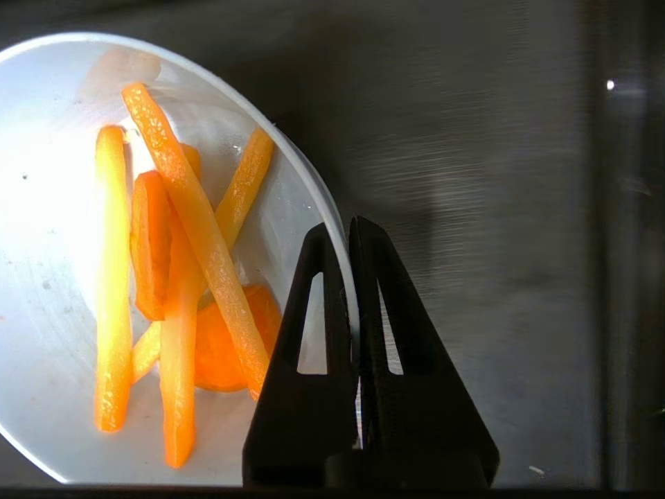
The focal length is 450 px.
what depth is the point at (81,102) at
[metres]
0.131 m

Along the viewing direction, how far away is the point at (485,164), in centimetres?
17.8 cm

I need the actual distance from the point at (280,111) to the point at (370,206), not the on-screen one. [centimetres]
5.2 cm

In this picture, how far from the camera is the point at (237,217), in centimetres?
14.1 cm

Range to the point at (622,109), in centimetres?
17.6 cm

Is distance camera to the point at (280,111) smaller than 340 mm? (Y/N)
Y

